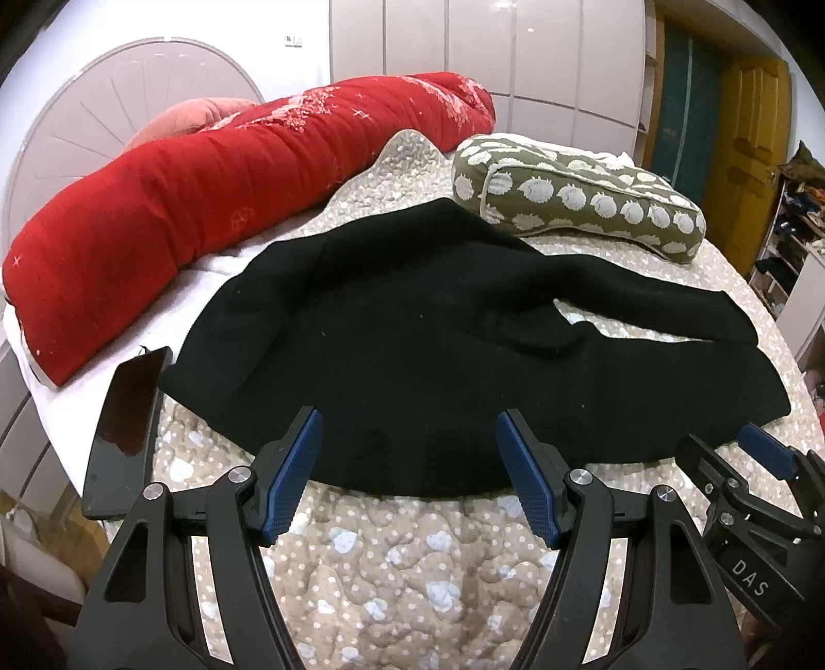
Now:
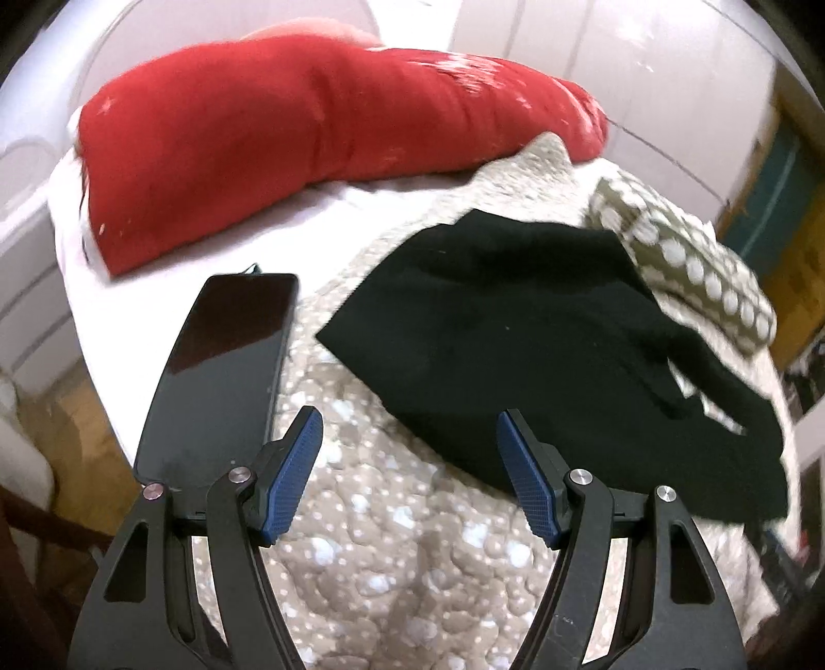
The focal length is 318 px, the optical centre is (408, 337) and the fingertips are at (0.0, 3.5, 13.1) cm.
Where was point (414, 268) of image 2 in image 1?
[224, 312]
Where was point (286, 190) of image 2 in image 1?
[163, 279]
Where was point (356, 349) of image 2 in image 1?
[182, 390]
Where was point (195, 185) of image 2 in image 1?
[90, 302]
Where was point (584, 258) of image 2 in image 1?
[412, 238]
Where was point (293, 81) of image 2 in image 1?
[132, 194]
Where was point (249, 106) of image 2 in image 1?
[106, 228]
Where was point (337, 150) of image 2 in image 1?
[187, 234]
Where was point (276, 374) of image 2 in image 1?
[154, 423]
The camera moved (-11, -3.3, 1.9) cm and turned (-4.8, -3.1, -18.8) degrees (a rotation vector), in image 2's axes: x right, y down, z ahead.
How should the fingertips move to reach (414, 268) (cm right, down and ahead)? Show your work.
Match in image 1: (224, 312)
Lens distortion: too large to triangulate
Estimated depth: about 18.4 cm
Right of the camera = (x - centre x) * depth / focal length = (414 - 408) * 18.4 / 318 = 0.3 cm
Down from the camera = (y - centre y) * depth / focal length = (268 - 337) * 18.4 / 318 = -4.0 cm
From the fingertips = (right, down, depth) - fingertips = (0.3, -4.0, 18.4) - (0.0, 3.5, 13.1) = (0.3, -7.5, 5.3) cm
Between the fingers? no
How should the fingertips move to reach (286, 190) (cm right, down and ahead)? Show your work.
Match in image 1: (163, 279)
Lens distortion: too large to triangulate
Estimated depth: about 26.5 cm
Right of the camera: about -11.6 cm
Down from the camera: about -14.0 cm
From the fingertips = (right, down, depth) - fingertips = (-11.6, -14.0, 26.5) - (0.0, 3.5, 13.1) = (-11.6, -17.5, 13.4) cm
Between the fingers? no
